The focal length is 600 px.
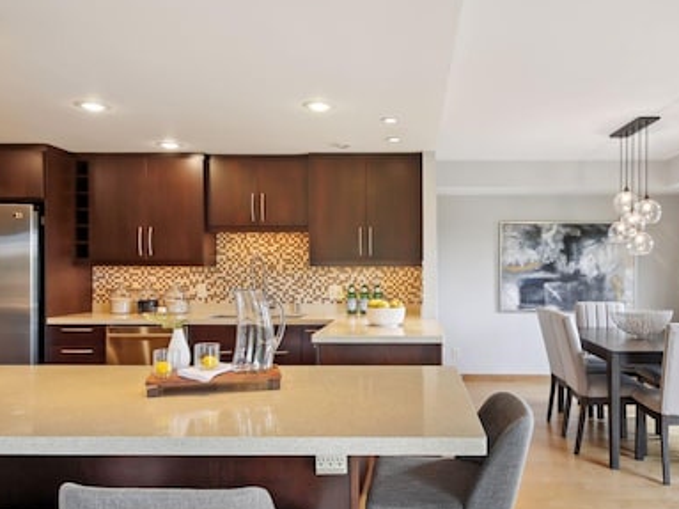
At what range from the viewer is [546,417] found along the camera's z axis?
4953mm

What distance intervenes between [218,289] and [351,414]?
3807 millimetres

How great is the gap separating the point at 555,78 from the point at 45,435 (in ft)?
10.2

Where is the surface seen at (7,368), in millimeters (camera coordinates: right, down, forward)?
(-1290, 450, 2528)

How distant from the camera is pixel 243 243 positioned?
5.29 meters

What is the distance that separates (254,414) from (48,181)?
3.75 meters

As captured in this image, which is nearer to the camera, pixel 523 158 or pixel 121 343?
pixel 121 343

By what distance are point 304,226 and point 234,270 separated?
30.4 inches

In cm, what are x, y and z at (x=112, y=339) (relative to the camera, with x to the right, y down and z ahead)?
(-168, 64, 473)

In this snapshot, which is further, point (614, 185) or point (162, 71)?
point (614, 185)

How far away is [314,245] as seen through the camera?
4914 millimetres

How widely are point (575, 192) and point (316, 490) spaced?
18.2 feet

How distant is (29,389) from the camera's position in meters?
2.09

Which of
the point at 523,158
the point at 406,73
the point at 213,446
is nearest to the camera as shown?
the point at 213,446

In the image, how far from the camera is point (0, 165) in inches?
187

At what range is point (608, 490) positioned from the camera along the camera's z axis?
3.29 m

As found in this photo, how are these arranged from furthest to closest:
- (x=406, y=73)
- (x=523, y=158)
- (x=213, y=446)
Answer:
(x=523, y=158), (x=406, y=73), (x=213, y=446)

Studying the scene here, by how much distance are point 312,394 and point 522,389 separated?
15.8ft

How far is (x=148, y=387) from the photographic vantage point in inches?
76.1

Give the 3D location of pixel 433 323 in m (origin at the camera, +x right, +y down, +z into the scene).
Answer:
(0.69, 0.50, 4.31)

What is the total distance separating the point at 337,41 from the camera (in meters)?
2.38

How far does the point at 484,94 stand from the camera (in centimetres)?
380

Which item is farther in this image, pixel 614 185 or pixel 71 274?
pixel 614 185
